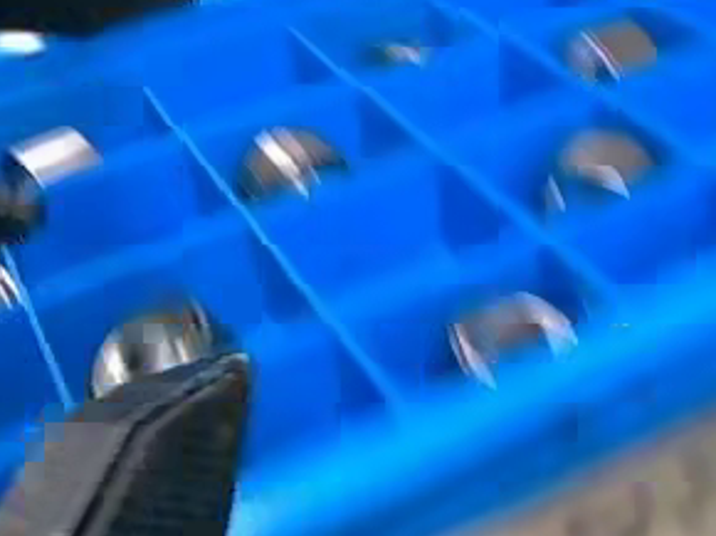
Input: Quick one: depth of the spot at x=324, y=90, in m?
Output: The camera is 0.305m from the spot at x=324, y=90.
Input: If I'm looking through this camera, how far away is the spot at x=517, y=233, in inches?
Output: About 9.5in.
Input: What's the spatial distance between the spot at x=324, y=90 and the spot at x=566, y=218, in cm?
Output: Just about 10.0cm.
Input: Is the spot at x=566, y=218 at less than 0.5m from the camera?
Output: Yes
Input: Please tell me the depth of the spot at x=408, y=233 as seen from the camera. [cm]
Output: Depth: 27.7cm.
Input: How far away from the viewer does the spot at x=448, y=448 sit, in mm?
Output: Somewhere near 161mm.
